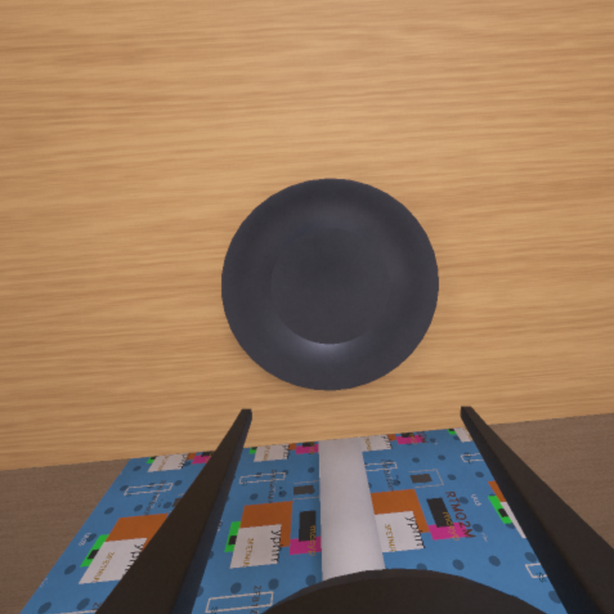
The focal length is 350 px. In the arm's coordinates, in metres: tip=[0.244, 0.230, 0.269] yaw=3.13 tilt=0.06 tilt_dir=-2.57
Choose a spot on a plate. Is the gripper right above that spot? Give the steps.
Plate: pixel (330, 283)
Spot straight below the gripper: (331, 296)
Gap right in the image ≈ -0.001 m
Gap up in the image ≈ 0.012 m
Image right, in the arm's axes = (cos(yaw), sin(yaw)) = (cos(3.13), sin(3.13)) = (-1.000, 0.012)
Image up, in the arm's axes = (-sin(yaw), cos(yaw)) = (-0.012, -1.000)
Move = gap right × image right + gap up × image up = -0.001 × (-1.000, 0.012) + 0.012 × (-0.012, -1.000) = (0.001, -0.012) m
Goal = tip + move = (0.244, 0.230) + (0.001, -0.012) = (0.245, 0.218) m
Distance to move = √(0.001² + (-0.012)²) = 0.012 m
Lined up (within 0.02 m)? 0.012 < 0.02, so yes
